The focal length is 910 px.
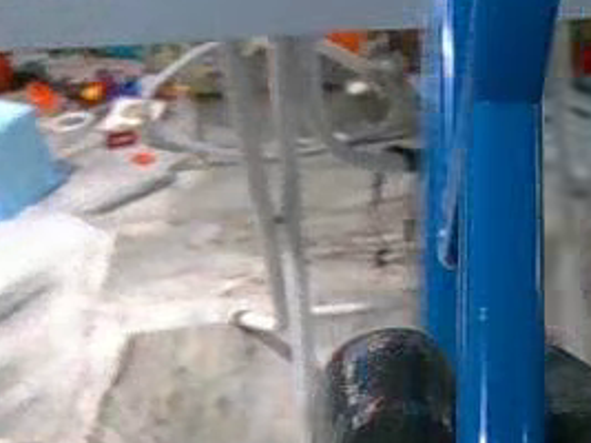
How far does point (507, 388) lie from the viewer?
65mm

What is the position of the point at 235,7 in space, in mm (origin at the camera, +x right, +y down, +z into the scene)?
(-33, -123, 551)

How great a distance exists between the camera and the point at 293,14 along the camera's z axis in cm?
55.0

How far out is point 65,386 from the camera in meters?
1.34

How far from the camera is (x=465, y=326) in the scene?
0.07m

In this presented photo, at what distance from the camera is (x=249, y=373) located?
1.32 m

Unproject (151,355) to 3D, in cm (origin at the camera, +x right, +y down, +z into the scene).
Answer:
(-21.3, 20.4, 138.2)

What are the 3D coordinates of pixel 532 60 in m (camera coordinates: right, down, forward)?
(0.020, -0.013, 0.074)

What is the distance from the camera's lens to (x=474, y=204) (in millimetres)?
72

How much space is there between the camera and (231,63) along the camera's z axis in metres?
0.85

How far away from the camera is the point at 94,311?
4.918 ft

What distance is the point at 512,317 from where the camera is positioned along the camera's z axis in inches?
2.67
